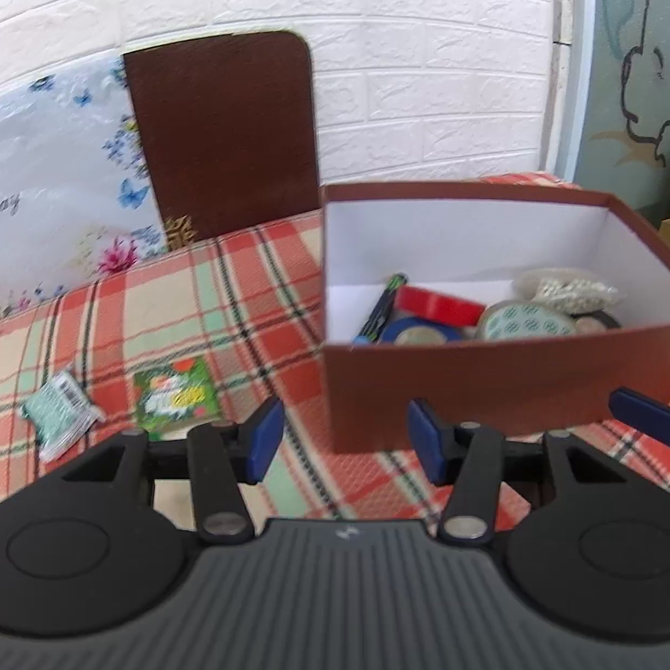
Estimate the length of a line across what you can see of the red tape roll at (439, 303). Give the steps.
Real size ≈ 6.4 cm
Opposite edges: (396, 296), (478, 319)
Apparent size = √((478 − 396)² + (319 − 296)²) = 85 px
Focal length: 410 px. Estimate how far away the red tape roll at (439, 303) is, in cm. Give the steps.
Depth = focal length × real size ÷ apparent size = 410 × 6.4 ÷ 85 = 30.9 cm
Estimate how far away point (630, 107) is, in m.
0.70
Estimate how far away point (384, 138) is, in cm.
53.0
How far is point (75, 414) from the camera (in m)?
0.24
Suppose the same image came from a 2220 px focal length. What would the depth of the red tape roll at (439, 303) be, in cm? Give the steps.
Depth = focal length × real size ÷ apparent size = 2220 × 6.4 ÷ 85 = 167.2 cm
